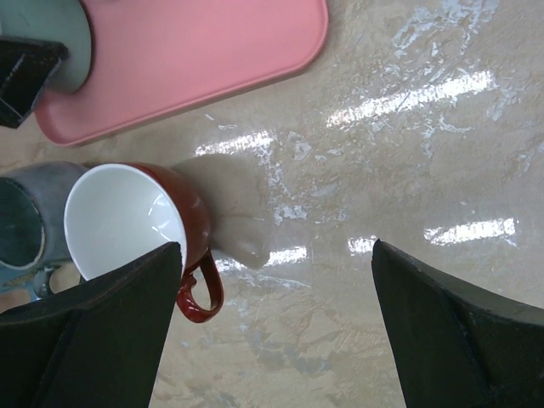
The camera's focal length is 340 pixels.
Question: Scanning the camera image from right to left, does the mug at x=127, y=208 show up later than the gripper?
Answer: yes

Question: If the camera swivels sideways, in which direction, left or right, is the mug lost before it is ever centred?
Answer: right

